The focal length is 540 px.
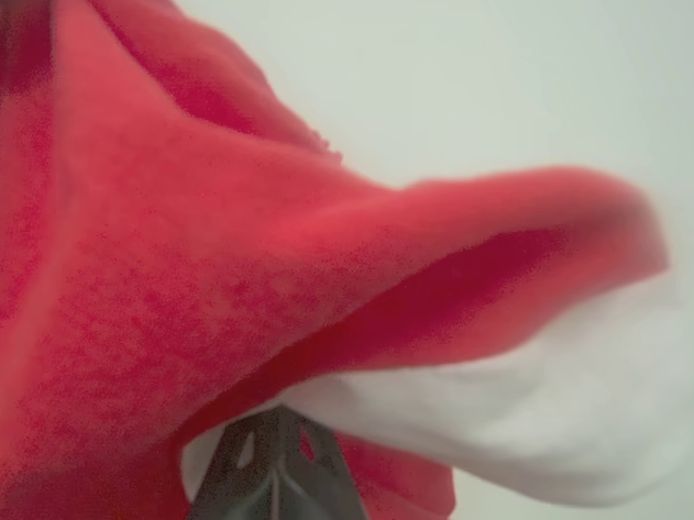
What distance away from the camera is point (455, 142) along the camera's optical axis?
556 millimetres

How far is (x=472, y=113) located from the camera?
544 millimetres

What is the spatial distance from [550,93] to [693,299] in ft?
0.700

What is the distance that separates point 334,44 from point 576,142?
0.819 ft

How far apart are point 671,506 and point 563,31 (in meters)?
0.457

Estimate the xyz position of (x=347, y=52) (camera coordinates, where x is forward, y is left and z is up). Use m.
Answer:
(0.582, 0.003, 0.205)

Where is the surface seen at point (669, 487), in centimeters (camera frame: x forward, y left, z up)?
(54.5, -31.6, -22.4)

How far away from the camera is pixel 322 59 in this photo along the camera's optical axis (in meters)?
0.594

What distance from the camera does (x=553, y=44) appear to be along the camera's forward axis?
0.503 metres

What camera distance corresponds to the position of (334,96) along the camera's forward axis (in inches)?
23.56

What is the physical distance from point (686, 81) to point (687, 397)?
0.857ft

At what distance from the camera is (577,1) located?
19.25 inches

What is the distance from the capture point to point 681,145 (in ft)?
1.576

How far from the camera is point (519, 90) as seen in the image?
1.715 ft

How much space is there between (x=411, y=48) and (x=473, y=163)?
0.397ft

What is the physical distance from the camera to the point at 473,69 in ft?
1.754

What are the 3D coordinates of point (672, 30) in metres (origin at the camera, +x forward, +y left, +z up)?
(0.466, -0.241, 0.170)
